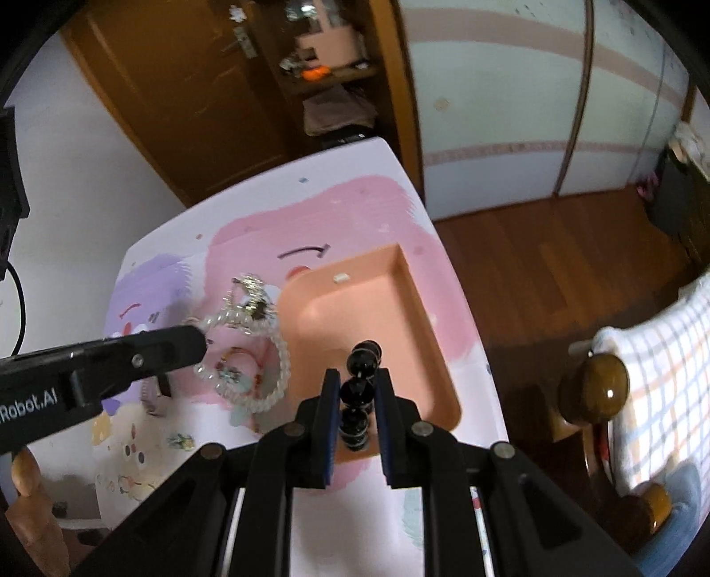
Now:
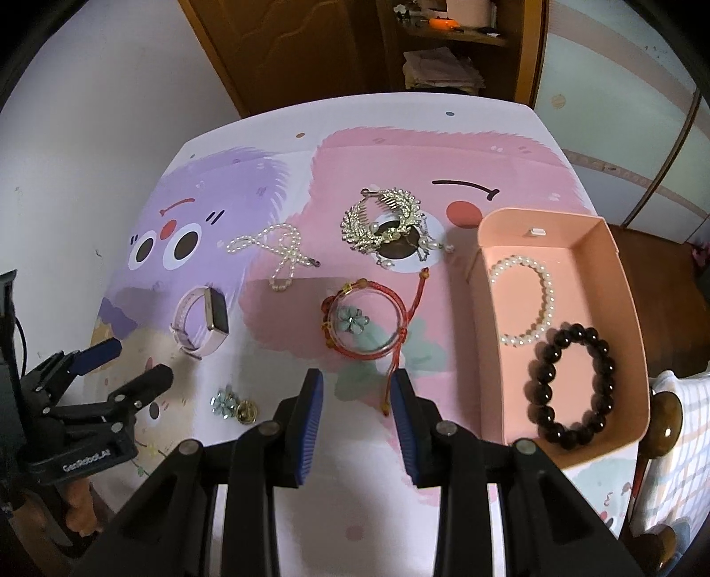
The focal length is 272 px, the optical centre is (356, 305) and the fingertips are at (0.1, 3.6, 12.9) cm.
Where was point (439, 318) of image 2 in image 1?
[281, 362]
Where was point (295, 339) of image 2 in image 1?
[205, 393]
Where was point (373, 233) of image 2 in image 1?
[238, 313]
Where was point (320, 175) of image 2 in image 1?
[210, 272]
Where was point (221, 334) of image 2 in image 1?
[167, 398]
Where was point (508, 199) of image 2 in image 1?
[337, 250]
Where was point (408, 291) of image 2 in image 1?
[261, 348]
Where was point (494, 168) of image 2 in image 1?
[331, 223]
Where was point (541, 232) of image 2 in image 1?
[344, 277]
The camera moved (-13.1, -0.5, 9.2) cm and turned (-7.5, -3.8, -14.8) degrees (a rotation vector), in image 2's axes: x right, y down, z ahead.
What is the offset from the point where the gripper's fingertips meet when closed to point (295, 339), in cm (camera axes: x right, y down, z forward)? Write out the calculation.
Same point in image 1: (205, 393)
Lens distortion: too large to triangulate
Estimated depth ~ 20.8 cm
Right of the camera = (x - centre x) * depth / focal length = (295 - 356) * 20.8 / 272 = -4.7 cm
Down from the camera = (y - centre y) * depth / focal length = (339 - 305) * 20.8 / 272 = 2.6 cm
From the fingertips = (right, down, depth) - fingertips = (-4.7, 2.6, 20.8) - (0.1, 3.6, 12.9) = (-4.8, -1.0, 7.9) cm
Is that point where the fingertips would close? no
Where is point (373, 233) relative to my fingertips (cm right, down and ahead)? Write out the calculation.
Same point in image 1: (238, 313)
Lens distortion: too large to triangulate
Estimated depth ~ 23.3 cm
Right of the camera ~ 1.6 cm
Down from the camera ~ -6.4 cm
From the fingertips = (right, down, depth) - fingertips = (1.6, -6.4, 23.3) - (0.1, 3.6, 12.9) = (1.5, -10.0, 10.4) cm
Is that point where the fingertips would close? no
